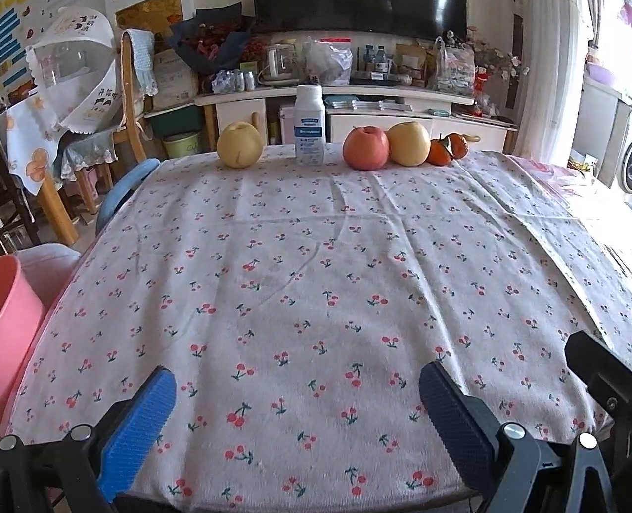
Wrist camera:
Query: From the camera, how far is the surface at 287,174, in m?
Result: 0.470 m
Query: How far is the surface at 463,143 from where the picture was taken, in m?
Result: 0.520 m
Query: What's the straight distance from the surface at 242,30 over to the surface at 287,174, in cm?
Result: 130.3 cm
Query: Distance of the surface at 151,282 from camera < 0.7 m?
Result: yes
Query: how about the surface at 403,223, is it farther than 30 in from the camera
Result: no
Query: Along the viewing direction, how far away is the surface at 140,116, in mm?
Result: 1255 mm
